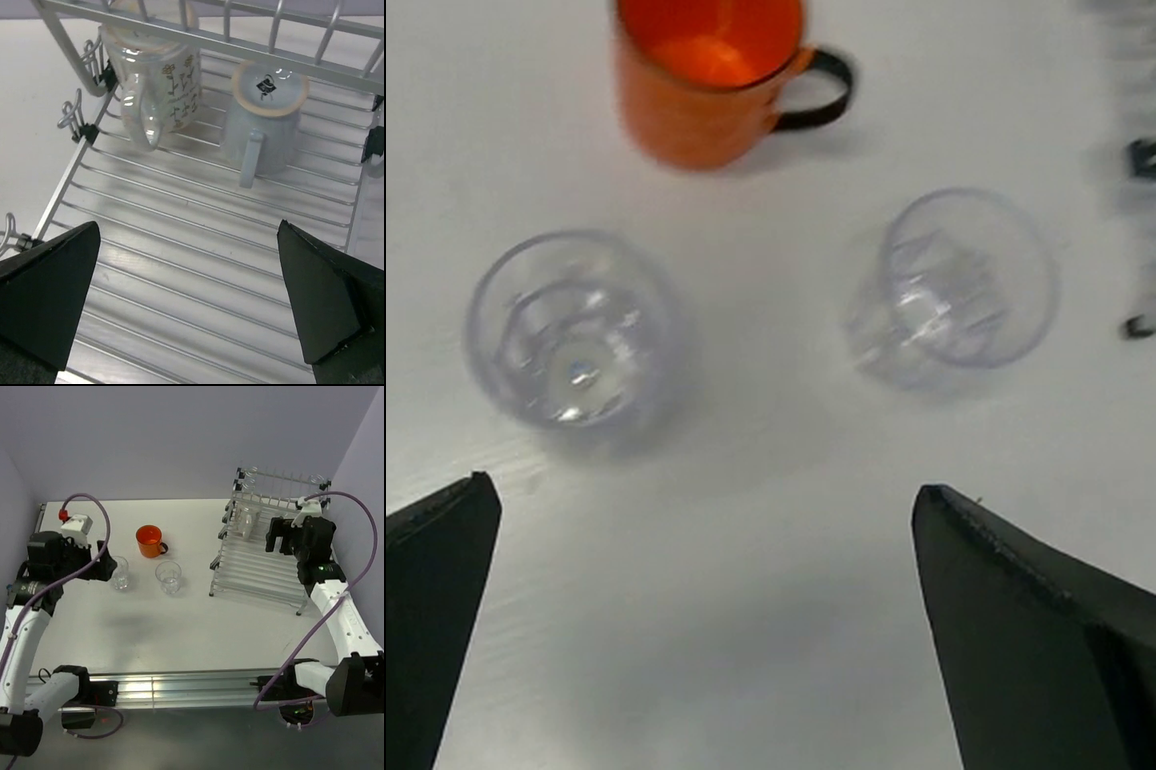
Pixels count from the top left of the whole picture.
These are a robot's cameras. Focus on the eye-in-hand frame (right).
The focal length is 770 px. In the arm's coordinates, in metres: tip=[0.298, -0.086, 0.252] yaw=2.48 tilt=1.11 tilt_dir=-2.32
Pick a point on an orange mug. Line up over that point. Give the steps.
Orange mug: at (707, 44)
Going straight down, the gripper lands at: (640, 546)
Offset right in the image ~ 0.025 m
Offset up in the image ~ 0.268 m
Image right, in the arm's axes = (cos(yaw), sin(yaw)) = (cos(2.48), sin(2.48)) = (-0.789, 0.614)
Image up, in the arm's axes = (-sin(yaw), cos(yaw)) = (-0.614, -0.789)
Move = offset right * image right + offset up * image up = 0.025 * (-0.789, 0.614) + 0.268 * (-0.614, -0.789) = (-0.184, -0.196) m
Target = tip + move = (0.298, -0.086) + (-0.184, -0.196) = (0.114, -0.282) m
Length of the move = sqrt((-0.184)**2 + (-0.196)**2) = 0.269 m
Already lined up (within 0.02 m)? 0.269 >= 0.02, so no
